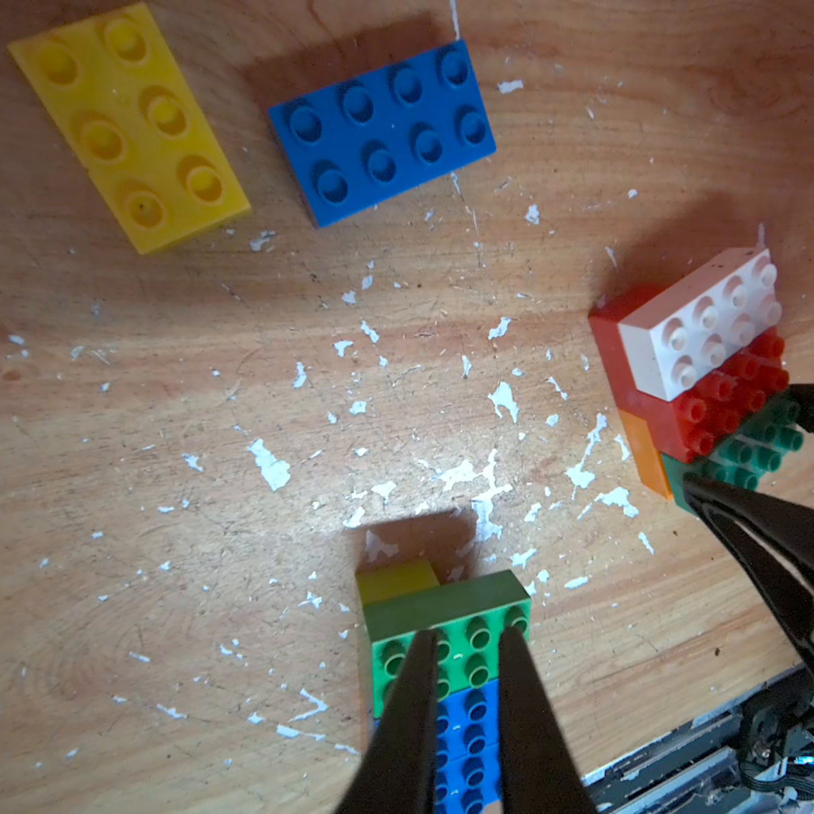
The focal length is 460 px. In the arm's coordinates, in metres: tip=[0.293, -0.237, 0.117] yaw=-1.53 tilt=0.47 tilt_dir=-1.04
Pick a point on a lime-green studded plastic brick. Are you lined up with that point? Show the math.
Lime-green studded plastic brick: at (471, 608)
Where the gripper would land: (365, 470)
Gap right in the image ≈ 0.030 m
Gap up in the image ≈ -0.045 m
Image right, in the arm's axes = (cos(yaw), sin(yaw)) = (cos(-1.53), sin(-1.53)) = (0.041, -0.999)
Image up, in the arm's axes = (-sin(yaw), cos(yaw)) = (0.999, 0.041)
Move = gap right × image right + gap up × image up = 0.030 × (0.041, -0.999) + (-0.045) × (0.999, 0.041) = (-0.044, -0.032) m
Target = tip + move = (0.293, -0.237) + (-0.044, -0.032) = (0.249, -0.269) m
Distance to move = √((-0.044)² + (-0.032)²) = 0.054 m
Lined up (within 0.02 m)? 0.054 ≥ 0.02, so no
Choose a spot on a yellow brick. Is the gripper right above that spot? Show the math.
Yellow brick: at (100, 69)
Where the gripper would land: (365, 470)
Gap right in the image ≈ -0.062 m
Gap up in the image ≈ 0.117 m
Image right, in the arm's axes = (cos(yaw), sin(yaw)) = (cos(-1.53), sin(-1.53)) = (0.041, -0.999)
Image up, in the arm's axes = (-sin(yaw), cos(yaw)) = (0.999, 0.041)
Move = gap right × image right + gap up × image up = -0.062 × (0.041, -0.999) + 0.117 × (0.999, 0.041) = (0.114, 0.067) m
Target = tip + move = (0.293, -0.237) + (0.114, 0.067) = (0.407, -0.170) m
Distance to move = √(0.114² + 0.067²) = 0.132 m
Lined up (within 0.02 m)? 0.132 ≥ 0.02, so no
